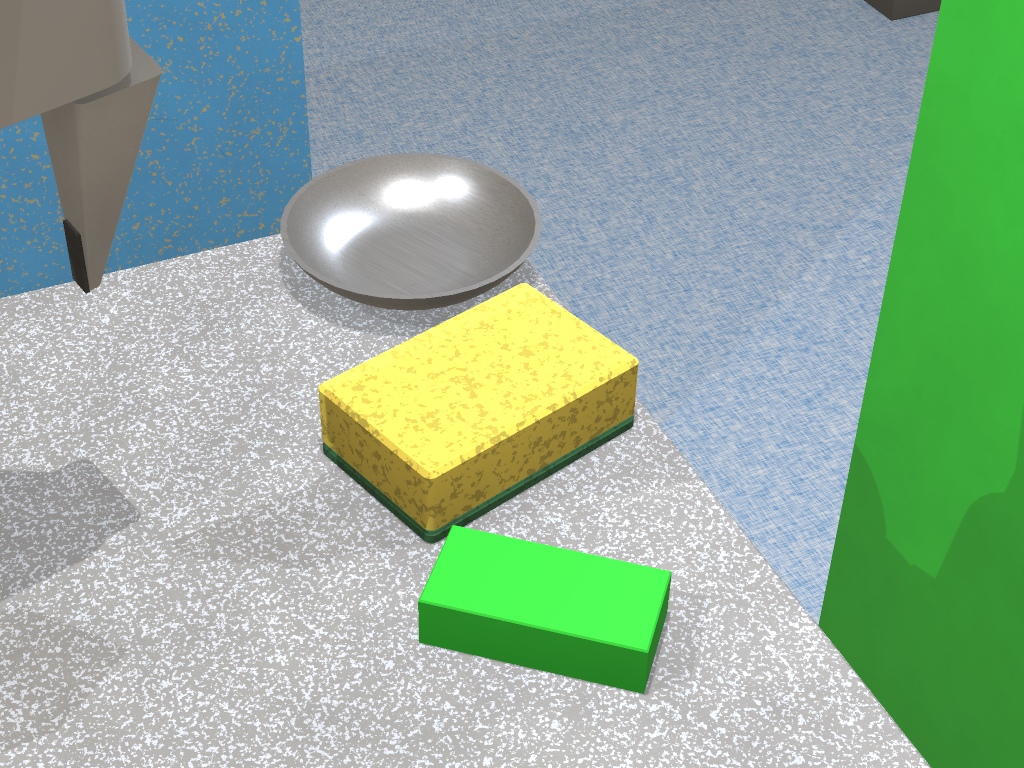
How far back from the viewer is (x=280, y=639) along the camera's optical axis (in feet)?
2.016

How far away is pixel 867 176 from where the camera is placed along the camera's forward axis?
248.3 centimetres

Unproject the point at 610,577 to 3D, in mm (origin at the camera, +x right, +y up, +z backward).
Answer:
(36, -72, -609)

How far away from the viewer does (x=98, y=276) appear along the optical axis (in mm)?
560

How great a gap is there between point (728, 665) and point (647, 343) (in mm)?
1561

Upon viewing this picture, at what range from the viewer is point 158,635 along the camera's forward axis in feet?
2.017

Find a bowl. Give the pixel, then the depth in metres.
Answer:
(411, 229), 0.818 metres

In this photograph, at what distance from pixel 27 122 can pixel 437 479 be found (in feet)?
1.864

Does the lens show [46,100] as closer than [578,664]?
Yes

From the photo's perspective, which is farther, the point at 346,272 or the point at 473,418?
the point at 346,272

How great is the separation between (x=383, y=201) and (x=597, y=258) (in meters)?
1.493

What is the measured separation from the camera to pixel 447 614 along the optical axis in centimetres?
59.9

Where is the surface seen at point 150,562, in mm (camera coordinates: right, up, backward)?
(-141, -70, -644)

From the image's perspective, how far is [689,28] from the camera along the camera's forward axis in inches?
111.94

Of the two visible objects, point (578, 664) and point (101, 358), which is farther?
point (101, 358)

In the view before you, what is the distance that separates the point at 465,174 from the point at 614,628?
1.017 feet

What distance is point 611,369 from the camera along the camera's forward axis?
68.1cm

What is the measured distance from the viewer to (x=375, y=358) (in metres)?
0.684
